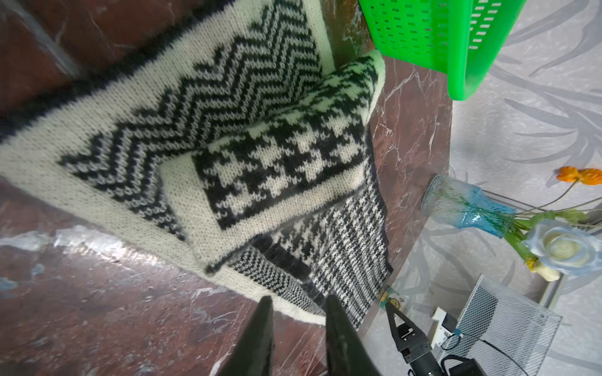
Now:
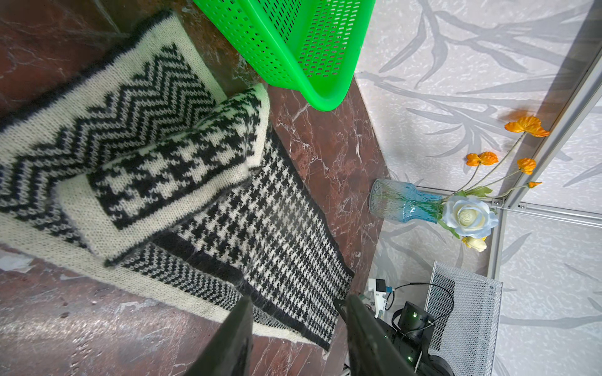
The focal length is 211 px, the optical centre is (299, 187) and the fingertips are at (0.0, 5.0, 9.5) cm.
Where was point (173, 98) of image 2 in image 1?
[282, 59]
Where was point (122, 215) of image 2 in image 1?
[227, 213]
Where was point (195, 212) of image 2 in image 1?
[301, 216]
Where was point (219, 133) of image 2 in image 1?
[343, 118]
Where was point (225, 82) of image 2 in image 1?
[335, 43]
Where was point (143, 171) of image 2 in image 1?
[254, 161]
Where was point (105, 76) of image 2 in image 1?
[221, 22]
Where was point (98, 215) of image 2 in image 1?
[204, 212]
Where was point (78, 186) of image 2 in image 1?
[184, 172]
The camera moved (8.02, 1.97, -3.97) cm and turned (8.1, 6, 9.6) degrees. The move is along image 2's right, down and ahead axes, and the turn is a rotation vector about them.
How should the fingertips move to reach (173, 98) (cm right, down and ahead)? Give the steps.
Match in image 1: (282, 59)
Lens distortion: small
Without the rotation = (282, 59) rotated by (-8.1, -6, -9.6) degrees = (244, 101)
Shift in x = 244 - 173 = 71 px
Pixels from centre = 244 - 299 = -55 px
Depth = (focal length * move right - pixels from centre * move ahead) / shift = (211 * 8.02 - (-55) * (-3.97)) / 71 = (1692.22 - 218.35) / 71 = 1473.87 / 71 = 20.8 cm
Right of the camera ≈ -12.5 cm
Down from the camera ≈ -8.2 cm
From the fingertips = (right, down, depth) - fingertips = (-12.5, -8.2, 20.8) - (0.0, 5.0, 9.5) = (-12.5, -13.2, 11.3) cm
Between the fingers? no
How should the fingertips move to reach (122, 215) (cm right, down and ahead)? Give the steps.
Match in image 1: (227, 213)
Lens distortion: small
Without the rotation = (227, 213) rotated by (-8.1, -6, -9.6) degrees = (207, 260)
Shift in x = 207 - 122 = 85 px
Pixels from centre = 207 - 299 = -92 px
Depth = (focal length * move right - pixels from centre * move ahead) / shift = (211 * 8.02 - (-92) * (-3.97)) / 85 = (1692.22 - 365.24) / 85 = 1326.98 / 85 = 15.6 cm
Right of the camera = (x - centre x) * depth / focal length = (122 - 299) * 15.6 / 211 = -13.1 cm
Down from the camera = (y - centre y) * depth / focal length = (215 - 187) * 15.6 / 211 = 2.1 cm
From the fingertips = (right, down, depth) - fingertips = (-13.1, 2.1, 15.6) - (0.0, 5.0, 9.5) = (-13.1, -2.9, 6.1) cm
Between the fingers? no
